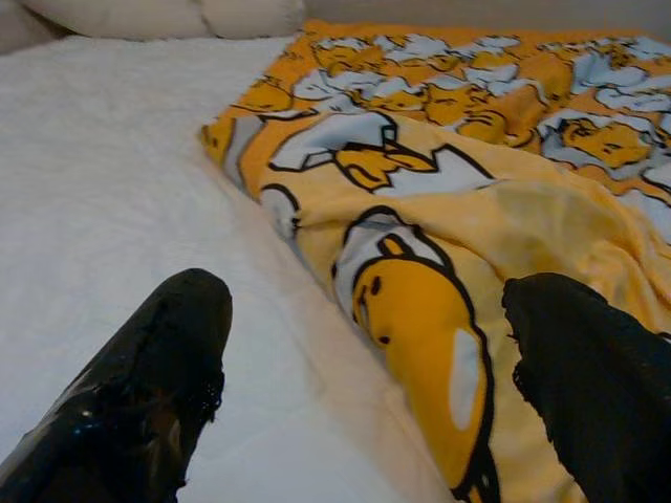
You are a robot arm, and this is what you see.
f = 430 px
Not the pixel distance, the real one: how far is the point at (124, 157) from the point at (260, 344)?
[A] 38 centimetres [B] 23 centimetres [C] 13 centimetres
A
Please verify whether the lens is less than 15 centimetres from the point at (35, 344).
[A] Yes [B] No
B
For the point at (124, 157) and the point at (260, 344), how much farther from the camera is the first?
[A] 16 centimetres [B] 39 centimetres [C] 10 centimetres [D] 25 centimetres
D
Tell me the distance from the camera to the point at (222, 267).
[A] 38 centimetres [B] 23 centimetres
A
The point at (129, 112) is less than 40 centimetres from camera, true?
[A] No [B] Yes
A
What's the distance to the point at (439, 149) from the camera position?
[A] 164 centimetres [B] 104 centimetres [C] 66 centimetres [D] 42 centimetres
D
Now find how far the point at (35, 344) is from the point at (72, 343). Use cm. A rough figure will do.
3 centimetres
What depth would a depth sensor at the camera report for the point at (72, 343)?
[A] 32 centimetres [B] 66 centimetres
A
